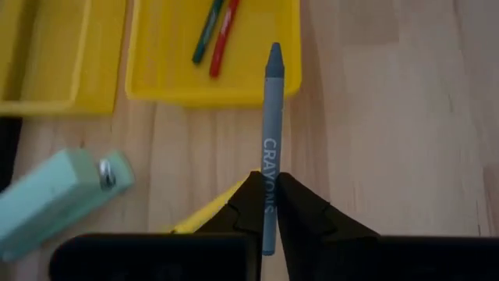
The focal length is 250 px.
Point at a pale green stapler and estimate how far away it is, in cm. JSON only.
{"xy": [54, 194], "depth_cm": 16.1}
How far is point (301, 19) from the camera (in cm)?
22.5
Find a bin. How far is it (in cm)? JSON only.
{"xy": [210, 92], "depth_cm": 15.8}
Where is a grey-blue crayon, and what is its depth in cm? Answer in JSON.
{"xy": [271, 133], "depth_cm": 10.2}
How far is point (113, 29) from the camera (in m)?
0.219
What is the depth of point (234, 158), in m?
0.205
